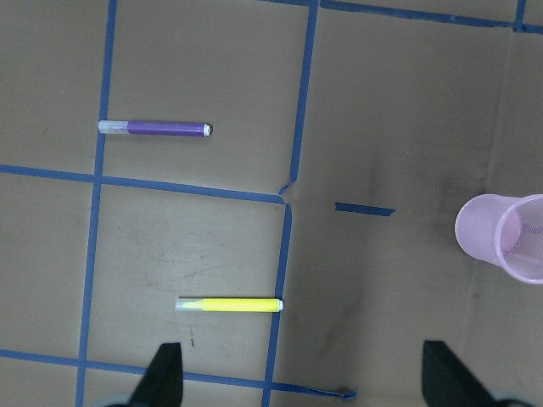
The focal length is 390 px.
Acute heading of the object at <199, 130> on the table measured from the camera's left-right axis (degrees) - 2°
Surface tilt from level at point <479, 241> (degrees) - 87°
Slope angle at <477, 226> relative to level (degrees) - 87°
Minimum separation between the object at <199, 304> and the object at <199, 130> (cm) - 20 centimeters
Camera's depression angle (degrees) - 86°
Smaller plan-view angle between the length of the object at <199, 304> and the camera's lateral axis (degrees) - 1°
